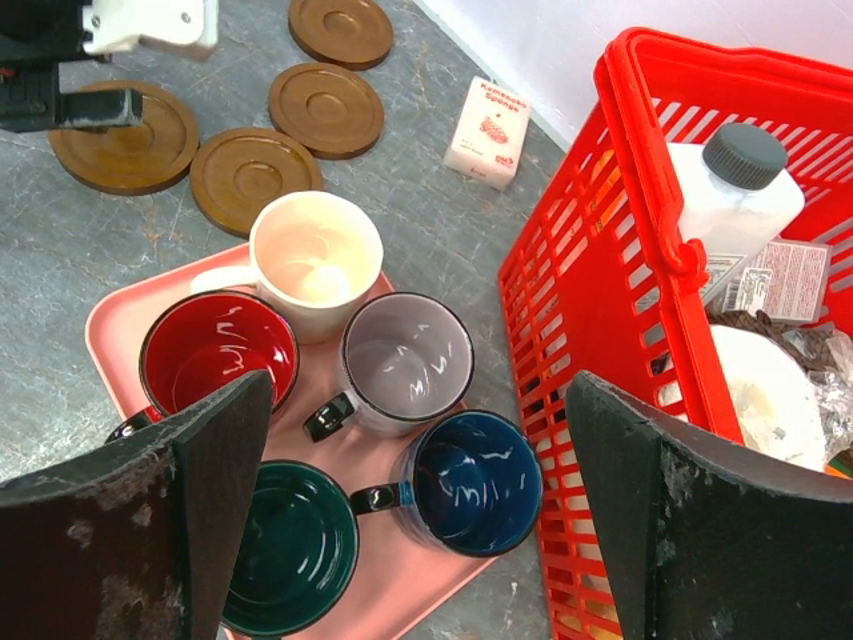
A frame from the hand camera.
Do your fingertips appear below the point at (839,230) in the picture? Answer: Yes.
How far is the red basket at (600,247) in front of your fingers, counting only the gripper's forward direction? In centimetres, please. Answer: Roughly 14.8 cm.
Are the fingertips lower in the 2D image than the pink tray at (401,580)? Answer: No.
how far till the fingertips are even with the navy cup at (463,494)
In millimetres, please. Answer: Roughly 70 mm.
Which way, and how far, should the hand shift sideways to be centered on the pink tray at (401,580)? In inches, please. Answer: Left 0.5 in.
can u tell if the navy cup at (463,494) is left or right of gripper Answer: Right.
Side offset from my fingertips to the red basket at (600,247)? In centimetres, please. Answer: Right 10.9 cm.
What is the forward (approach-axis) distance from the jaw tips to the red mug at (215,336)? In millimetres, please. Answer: Roughly 135 mm.
